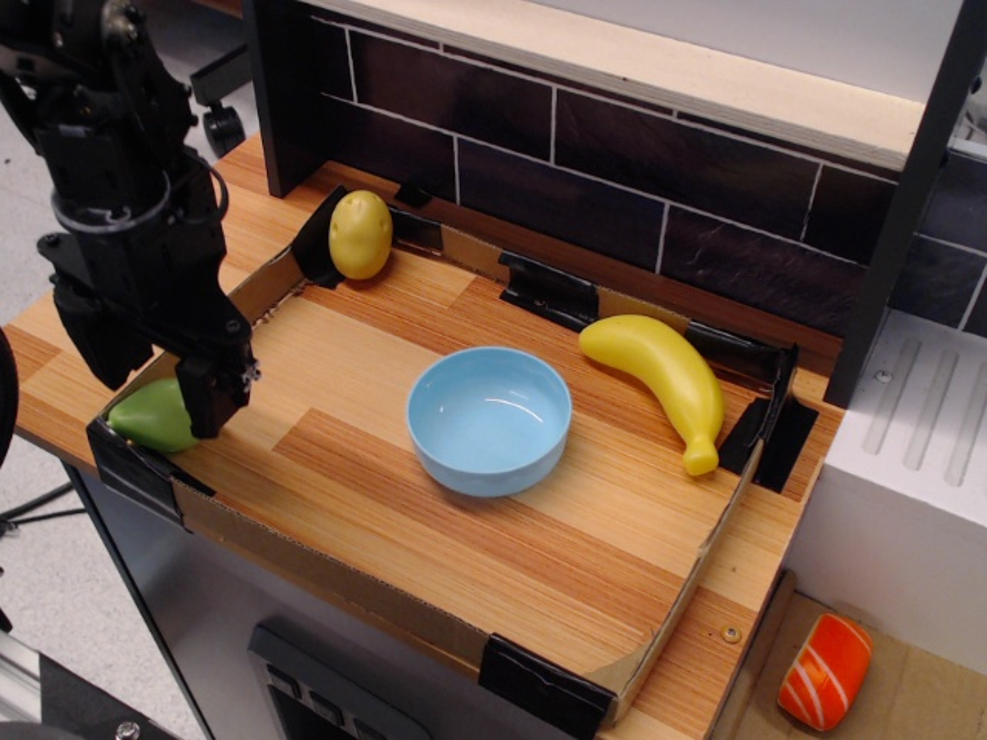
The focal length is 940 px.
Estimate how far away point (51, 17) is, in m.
0.250
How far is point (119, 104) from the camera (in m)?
0.308
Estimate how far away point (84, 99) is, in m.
0.277
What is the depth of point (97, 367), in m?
0.405
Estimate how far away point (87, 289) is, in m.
0.380
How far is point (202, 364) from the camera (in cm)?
36.0
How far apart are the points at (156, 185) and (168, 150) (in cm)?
1.8
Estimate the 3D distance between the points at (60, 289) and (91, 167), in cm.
9.3
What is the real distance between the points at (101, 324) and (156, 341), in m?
0.031
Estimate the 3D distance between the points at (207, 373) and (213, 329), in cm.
1.8
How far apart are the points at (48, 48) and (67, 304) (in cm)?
14.9
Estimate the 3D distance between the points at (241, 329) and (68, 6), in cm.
13.2
